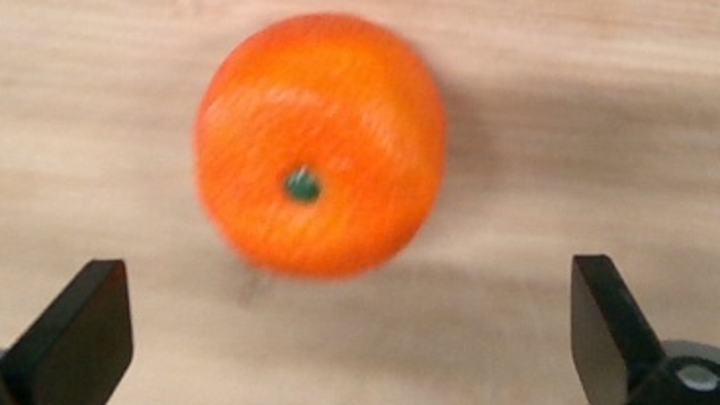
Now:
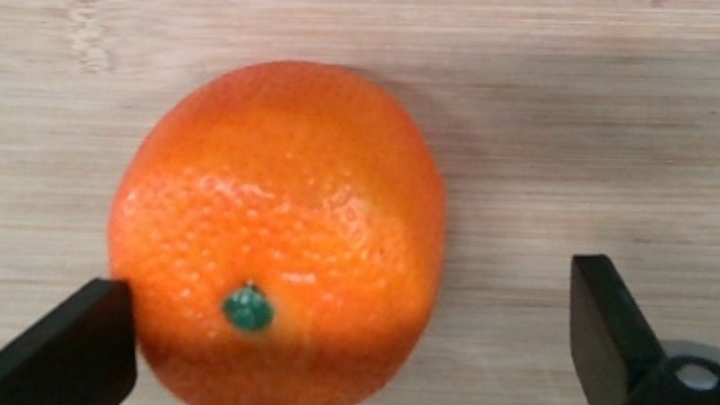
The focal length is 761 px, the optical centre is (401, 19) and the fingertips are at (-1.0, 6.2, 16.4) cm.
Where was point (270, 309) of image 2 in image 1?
[318, 186]
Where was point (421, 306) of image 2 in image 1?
[428, 191]
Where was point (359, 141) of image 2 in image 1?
[387, 67]
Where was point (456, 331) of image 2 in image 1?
[451, 243]
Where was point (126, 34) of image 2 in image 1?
out of view
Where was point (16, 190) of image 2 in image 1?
[110, 107]
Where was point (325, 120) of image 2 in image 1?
[362, 51]
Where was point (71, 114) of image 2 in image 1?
[160, 48]
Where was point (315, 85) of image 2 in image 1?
[358, 30]
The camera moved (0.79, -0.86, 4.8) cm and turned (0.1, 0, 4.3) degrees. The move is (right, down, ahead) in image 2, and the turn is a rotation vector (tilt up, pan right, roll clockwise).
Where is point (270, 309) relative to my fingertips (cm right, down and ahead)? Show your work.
Match in image 1: (318, 186)
Lens distortion: small
Corrected for the turn = (318, 186) rotated by (-0.1, 0, -4.3) degrees = (331, 193)
Parallax in y = 193 - 309 = -116 px
Pixels from centre = 193 - 19 = 174 px
Depth = (focal length * move down - pixels from centre * move ahead) / parallax = (761 * (-0.86) - 174 * 4.8) / (-116) = (-654.46 - 835.2) / (-116) = -1489.66 / (-116) = 12.8 cm
Right of the camera = (x - centre x) * depth / focal length = (270 - 401) * 12.8 / 761 = -2.2 cm
Down from the camera = (y - centre y) * depth / focal length = (309 - 19) * 12.8 / 761 = 4.9 cm
From the fingertips = (right, down, depth) - fingertips = (-2.2, 4.9, 12.8) - (-1.0, 6.2, 16.4) = (-1.2, -1.3, -3.6) cm
Would the fingertips close on that exact spot? maybe
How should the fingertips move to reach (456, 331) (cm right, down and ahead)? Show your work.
Match in image 1: (451, 243)
Lens distortion: small
Corrected for the turn = (451, 243) rotated by (-0.1, 0, -4.3) degrees = (468, 240)
Parallax in y = 240 - 331 = -91 px
Pixels from centre = 240 - 19 = 221 px
Depth = (focal length * move down - pixels from centre * move ahead) / parallax = (761 * (-0.86) - 221 * 4.8) / (-91) = (-654.46 - 1060.8) / (-91) = -1715.26 / (-91) = 18.8 cm
Right of the camera = (x - centre x) * depth / focal length = (456 - 401) * 18.8 / 761 = 1.4 cm
Down from the camera = (y - centre y) * depth / focal length = (331 - 19) * 18.8 / 761 = 7.7 cm
From the fingertips = (right, down, depth) - fingertips = (1.4, 7.7, 18.8) - (-1.0, 6.2, 16.4) = (2.4, 1.5, 2.4) cm
Would the fingertips close on that exact spot? no
